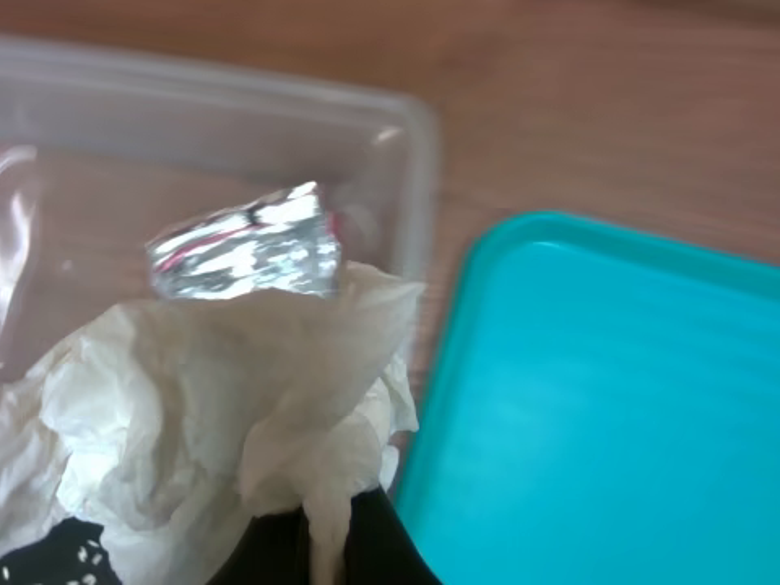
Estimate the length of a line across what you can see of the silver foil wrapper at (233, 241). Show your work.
Physical span: about 10.9 cm
Opposite edges: (148, 244), (335, 238)
Span in pixels = sqrt((335 - 148)^2 + (244 - 238)^2) = 187 px
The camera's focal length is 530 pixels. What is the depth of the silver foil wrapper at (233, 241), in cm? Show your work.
Depth = focal length * physical span / span in pixels = 530 * 10.9 / 187 = 30.9 cm
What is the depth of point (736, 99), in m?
0.33
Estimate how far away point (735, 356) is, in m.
0.30
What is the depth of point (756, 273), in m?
0.30
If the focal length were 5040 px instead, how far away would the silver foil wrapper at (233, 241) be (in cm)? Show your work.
Depth = focal length * physical span / span in pixels = 5040 * 10.9 / 187 = 293.8 cm
